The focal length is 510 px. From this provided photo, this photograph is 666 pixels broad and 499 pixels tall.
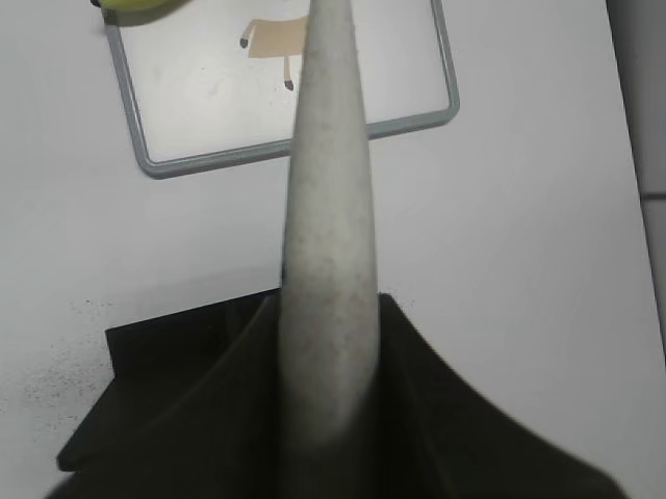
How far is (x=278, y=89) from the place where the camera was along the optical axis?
1.113 ft

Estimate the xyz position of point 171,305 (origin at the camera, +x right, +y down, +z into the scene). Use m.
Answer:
(-0.108, 0.049, 0.336)

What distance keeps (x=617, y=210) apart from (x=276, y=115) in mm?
267

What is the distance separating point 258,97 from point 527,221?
21.4cm

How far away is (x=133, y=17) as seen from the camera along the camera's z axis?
1.060 ft

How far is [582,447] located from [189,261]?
0.325 m

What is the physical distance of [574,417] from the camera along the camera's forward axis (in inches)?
15.43

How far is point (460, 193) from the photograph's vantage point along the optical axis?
0.370 metres

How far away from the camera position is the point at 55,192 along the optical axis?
32.2cm

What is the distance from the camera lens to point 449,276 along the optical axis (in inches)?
14.62

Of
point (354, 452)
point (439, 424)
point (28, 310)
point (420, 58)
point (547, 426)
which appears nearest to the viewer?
point (439, 424)

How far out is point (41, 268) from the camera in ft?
1.056

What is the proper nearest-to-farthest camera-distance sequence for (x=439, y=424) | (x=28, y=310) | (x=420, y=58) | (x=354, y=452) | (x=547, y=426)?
(x=439, y=424) → (x=354, y=452) → (x=28, y=310) → (x=420, y=58) → (x=547, y=426)

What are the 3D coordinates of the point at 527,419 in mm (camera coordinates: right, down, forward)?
(144, 142, 385)

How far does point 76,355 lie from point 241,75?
0.208 m

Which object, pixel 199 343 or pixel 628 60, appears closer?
pixel 199 343

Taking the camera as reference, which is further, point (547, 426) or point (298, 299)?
point (547, 426)

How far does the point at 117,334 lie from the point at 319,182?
0.283 meters

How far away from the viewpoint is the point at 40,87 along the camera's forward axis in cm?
31.9

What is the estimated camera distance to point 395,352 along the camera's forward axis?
0.295 feet

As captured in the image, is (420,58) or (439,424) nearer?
(439,424)

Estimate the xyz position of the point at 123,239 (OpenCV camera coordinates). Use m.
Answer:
(-0.136, 0.006, 0.330)

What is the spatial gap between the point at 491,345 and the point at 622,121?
19.7 cm
